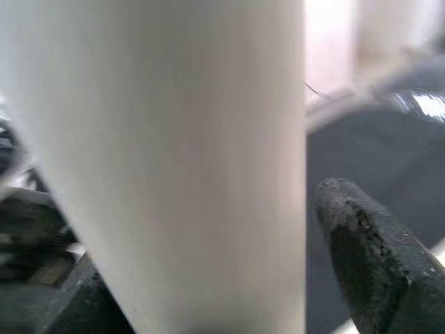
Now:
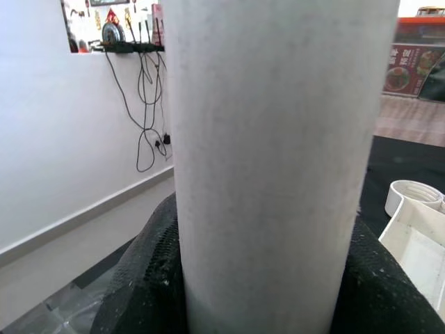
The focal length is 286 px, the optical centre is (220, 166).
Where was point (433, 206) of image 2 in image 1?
out of view
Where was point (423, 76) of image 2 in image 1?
out of view
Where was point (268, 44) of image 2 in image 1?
out of view
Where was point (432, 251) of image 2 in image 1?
out of view
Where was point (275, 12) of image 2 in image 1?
out of view
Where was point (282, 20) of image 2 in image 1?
out of view
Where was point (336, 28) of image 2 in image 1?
out of view
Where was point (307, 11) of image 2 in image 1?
out of view
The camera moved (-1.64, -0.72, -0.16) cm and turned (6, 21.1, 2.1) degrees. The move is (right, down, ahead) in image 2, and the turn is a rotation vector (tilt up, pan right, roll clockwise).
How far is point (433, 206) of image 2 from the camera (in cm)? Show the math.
Same point in image 1: out of view, so can't triangulate
Estimated depth ~ 35.8 cm
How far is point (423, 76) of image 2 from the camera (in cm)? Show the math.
Same point in image 1: out of view, so can't triangulate
Estimated depth ~ 99.7 cm
